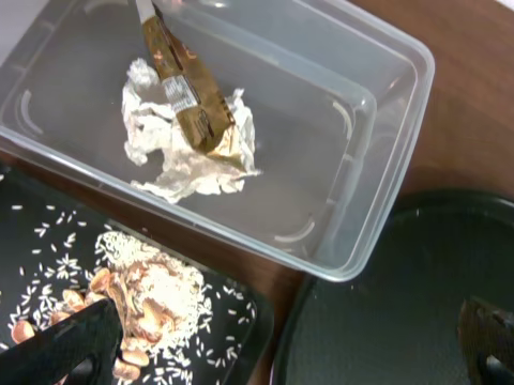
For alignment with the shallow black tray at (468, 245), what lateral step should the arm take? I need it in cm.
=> 17.6 to the right
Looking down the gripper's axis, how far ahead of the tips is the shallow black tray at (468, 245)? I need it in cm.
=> 21.7
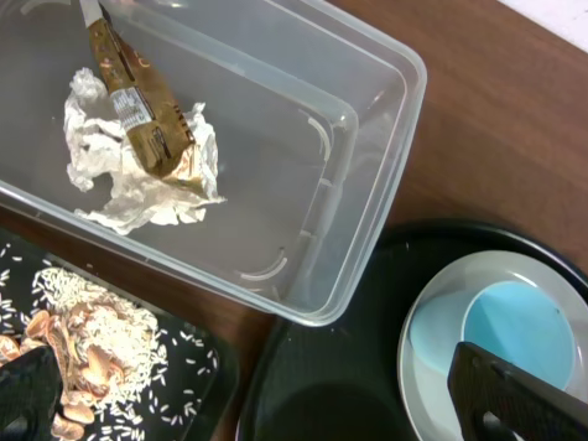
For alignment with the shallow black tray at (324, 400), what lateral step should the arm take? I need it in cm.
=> 5.1 to the right
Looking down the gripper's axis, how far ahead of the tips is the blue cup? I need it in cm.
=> 15.5
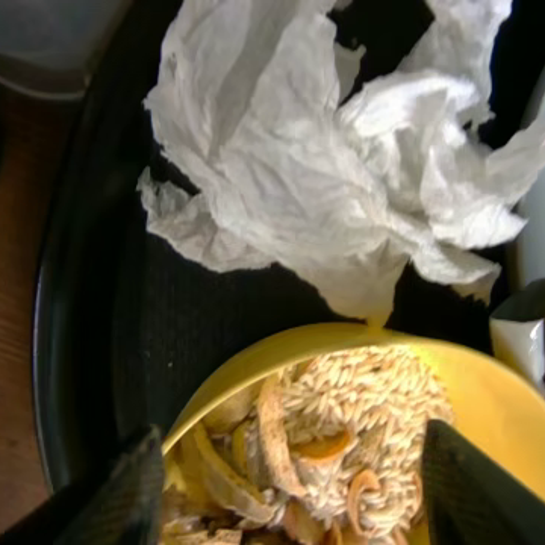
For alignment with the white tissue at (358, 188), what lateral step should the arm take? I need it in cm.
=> 1.3 to the right
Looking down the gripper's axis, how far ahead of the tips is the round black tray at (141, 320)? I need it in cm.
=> 5.4
